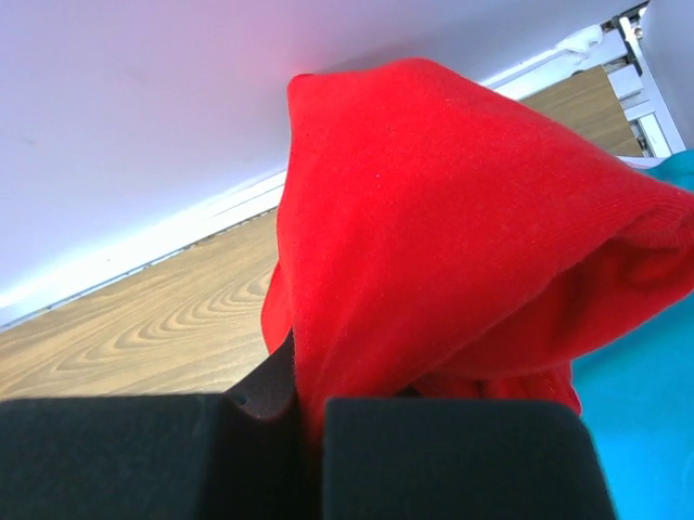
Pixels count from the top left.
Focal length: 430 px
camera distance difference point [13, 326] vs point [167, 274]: 7.7 cm
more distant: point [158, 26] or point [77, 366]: Point [77, 366]
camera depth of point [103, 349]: 44.6 cm
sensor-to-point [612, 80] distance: 30.7 cm
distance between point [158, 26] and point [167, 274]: 28.9 cm
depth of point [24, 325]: 49.2 cm
